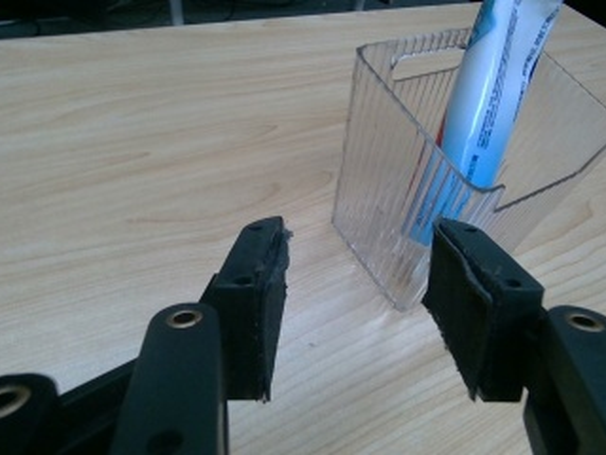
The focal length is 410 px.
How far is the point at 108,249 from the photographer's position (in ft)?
0.793

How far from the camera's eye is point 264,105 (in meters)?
0.346

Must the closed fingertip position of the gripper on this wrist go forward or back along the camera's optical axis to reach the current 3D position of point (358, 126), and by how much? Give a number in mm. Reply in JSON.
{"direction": "forward", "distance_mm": 87}

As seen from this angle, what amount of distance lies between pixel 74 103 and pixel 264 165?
0.156 metres

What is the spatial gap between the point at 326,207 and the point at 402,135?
0.114m

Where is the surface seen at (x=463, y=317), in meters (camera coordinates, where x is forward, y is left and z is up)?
(0.082, -0.033, -0.018)

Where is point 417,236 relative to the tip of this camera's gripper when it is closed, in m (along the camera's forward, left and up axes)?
(0.077, -0.040, 0.004)

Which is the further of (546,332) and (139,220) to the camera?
(139,220)

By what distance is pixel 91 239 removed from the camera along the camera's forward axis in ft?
0.800

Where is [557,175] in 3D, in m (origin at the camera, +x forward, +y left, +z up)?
(0.230, -0.147, 0.030)

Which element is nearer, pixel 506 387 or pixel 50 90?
pixel 506 387

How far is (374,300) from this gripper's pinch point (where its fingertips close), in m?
0.133

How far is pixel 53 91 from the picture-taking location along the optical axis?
325 mm

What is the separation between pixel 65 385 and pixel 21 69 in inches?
10.80

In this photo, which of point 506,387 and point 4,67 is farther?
point 4,67

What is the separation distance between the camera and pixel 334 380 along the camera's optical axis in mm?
208

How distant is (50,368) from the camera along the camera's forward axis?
0.645ft

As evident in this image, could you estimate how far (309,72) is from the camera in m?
0.385

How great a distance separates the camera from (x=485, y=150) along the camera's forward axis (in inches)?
8.14

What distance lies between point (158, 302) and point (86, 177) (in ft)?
0.359

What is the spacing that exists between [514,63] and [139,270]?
22.7 centimetres

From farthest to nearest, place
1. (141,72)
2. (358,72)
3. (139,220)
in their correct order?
(141,72) > (139,220) > (358,72)

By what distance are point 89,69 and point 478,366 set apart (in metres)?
0.381

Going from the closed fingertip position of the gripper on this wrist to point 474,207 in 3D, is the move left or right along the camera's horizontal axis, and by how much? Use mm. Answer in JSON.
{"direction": "right", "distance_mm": 54}

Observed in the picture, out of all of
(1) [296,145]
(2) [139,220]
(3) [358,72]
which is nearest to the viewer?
(3) [358,72]

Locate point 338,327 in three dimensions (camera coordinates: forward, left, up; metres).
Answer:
(0.226, -0.019, -0.055)

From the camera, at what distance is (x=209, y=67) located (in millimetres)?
371
